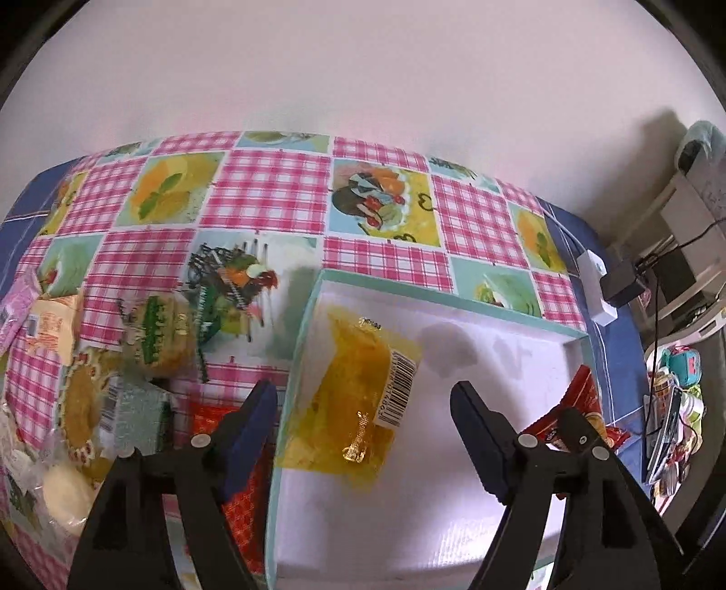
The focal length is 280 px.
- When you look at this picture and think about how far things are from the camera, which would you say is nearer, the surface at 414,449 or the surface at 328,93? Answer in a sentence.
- The surface at 414,449 is nearer.
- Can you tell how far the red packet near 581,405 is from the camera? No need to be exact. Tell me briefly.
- Around 14 cm.
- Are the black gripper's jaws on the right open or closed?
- Open
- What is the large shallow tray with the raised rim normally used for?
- It is used for holding or carrying items.
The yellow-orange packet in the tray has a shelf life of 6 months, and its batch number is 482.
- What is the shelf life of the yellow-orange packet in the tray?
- The yellow-orange packet has a shelf life of 6 months.
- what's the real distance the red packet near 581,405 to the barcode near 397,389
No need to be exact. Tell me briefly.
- About 13 cm apart.
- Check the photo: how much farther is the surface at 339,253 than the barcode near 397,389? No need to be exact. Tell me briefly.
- Roughly 9 cm farther from the camera.
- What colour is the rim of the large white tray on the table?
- Pale green
